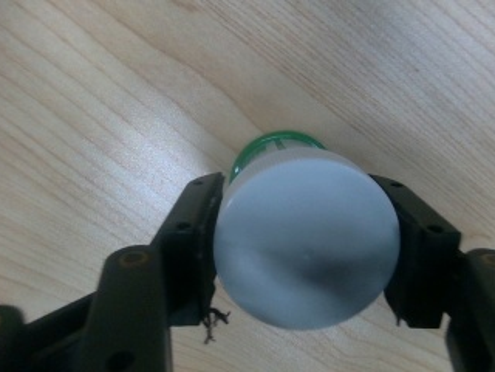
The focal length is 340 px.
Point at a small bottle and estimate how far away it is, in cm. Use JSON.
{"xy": [307, 239], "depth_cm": 7.6}
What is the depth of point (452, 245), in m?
0.072
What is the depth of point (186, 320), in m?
0.078
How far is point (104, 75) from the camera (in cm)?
11.2
